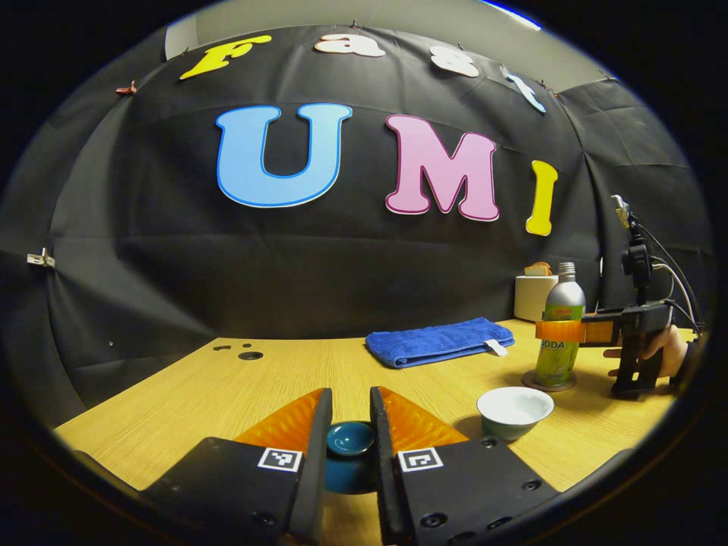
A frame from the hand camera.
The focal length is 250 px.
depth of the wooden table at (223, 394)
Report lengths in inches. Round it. 11 in
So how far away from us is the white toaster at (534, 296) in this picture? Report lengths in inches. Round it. 26 in
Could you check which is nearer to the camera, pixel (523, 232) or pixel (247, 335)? pixel (247, 335)
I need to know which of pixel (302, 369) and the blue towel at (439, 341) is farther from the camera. the blue towel at (439, 341)
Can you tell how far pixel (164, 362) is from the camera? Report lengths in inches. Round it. 17 in
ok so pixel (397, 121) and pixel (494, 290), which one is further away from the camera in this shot pixel (494, 290)
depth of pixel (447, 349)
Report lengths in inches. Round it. 18 in
